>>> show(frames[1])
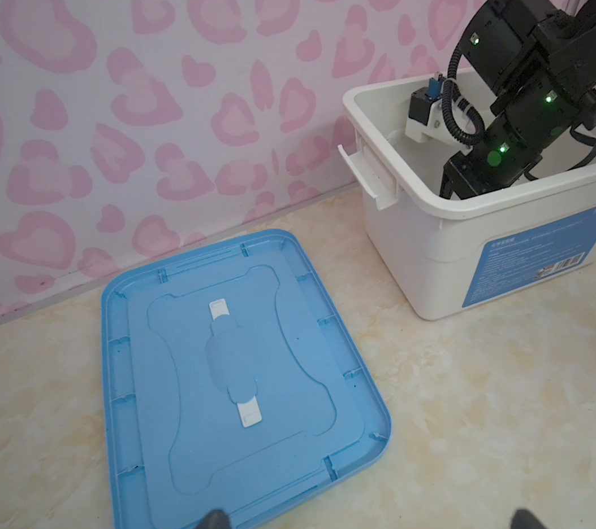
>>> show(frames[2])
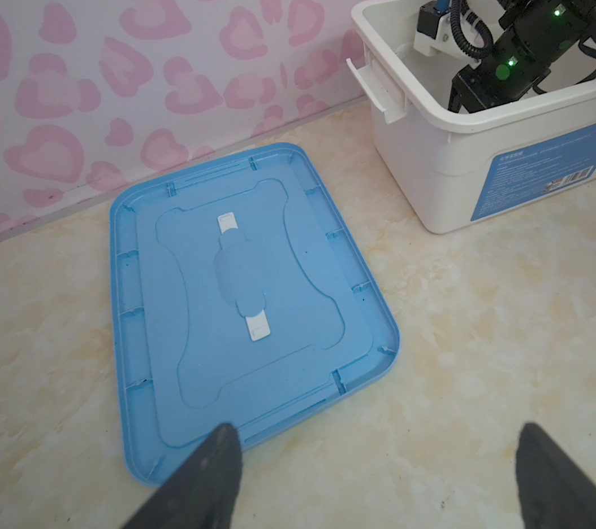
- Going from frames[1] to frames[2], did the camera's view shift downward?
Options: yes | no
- yes
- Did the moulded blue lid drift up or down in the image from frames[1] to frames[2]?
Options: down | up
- up
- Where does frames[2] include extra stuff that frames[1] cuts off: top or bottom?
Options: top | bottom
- bottom
